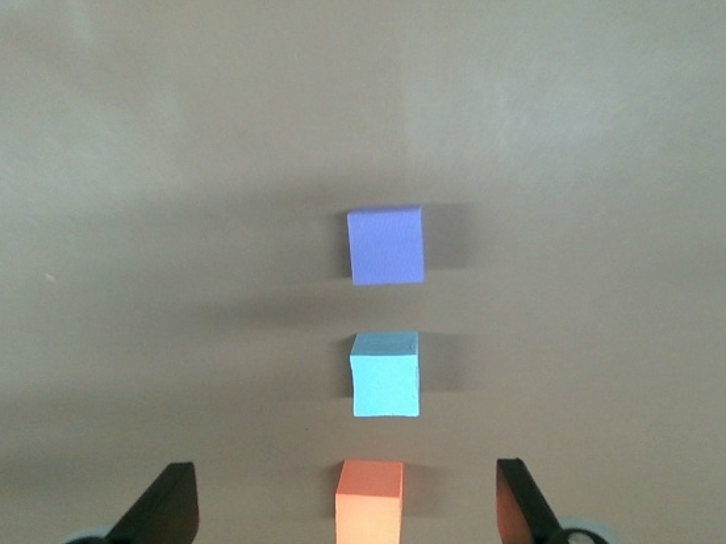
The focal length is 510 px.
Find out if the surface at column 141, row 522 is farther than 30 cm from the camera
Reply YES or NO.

NO

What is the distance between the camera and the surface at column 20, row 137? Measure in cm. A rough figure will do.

49 cm.

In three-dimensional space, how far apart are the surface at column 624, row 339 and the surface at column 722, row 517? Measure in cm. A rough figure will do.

Roughly 23 cm.

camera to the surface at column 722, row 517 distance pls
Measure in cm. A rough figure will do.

I'd say 50 cm.

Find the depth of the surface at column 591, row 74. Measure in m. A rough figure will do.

Roughly 0.42 m.

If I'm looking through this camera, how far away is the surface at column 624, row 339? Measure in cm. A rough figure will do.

The camera is 47 cm from the surface at column 624, row 339.

